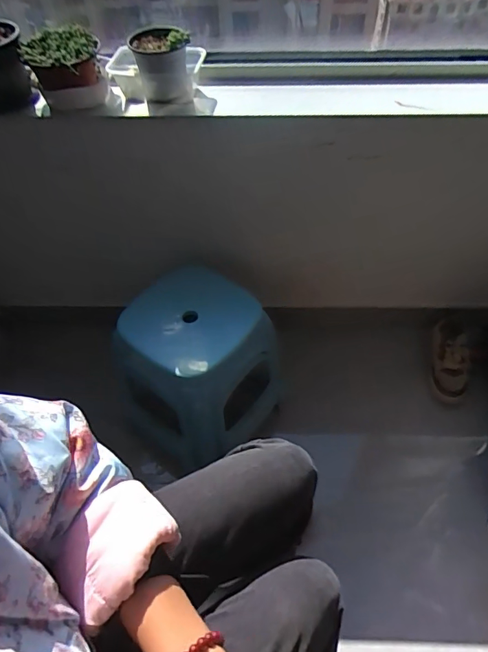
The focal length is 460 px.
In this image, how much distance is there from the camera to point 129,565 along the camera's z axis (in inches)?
13.33

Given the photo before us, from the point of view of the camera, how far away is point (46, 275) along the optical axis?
1.201 m

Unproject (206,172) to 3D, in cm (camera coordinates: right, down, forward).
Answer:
(-7.8, -32.1, 95.7)

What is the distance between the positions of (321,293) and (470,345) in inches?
15.49

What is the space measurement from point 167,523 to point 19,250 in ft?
3.230

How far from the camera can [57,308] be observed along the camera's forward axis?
4.129ft

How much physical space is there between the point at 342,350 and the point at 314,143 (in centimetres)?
53.1

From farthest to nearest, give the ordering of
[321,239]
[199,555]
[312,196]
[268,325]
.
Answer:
[321,239] → [312,196] → [268,325] → [199,555]

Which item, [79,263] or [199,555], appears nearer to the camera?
[199,555]

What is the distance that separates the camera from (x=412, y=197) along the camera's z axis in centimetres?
100.4

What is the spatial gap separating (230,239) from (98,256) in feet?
1.118

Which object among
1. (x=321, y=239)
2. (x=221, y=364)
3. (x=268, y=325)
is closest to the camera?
(x=221, y=364)

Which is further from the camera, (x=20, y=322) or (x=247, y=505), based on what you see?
(x=20, y=322)

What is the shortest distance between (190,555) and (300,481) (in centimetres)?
15.6

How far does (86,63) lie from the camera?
786 mm

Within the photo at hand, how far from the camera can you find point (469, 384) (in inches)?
43.38

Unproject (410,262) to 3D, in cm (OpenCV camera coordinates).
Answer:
(42.4, -16.1, 116.9)

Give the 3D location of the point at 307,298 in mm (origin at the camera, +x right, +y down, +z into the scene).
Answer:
(177, -76, 1269)

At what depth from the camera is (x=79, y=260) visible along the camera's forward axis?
3.847ft

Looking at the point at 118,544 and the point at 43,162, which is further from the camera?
the point at 43,162

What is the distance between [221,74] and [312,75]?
0.578 ft

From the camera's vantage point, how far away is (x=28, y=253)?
1156 mm

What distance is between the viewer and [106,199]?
40.47 inches
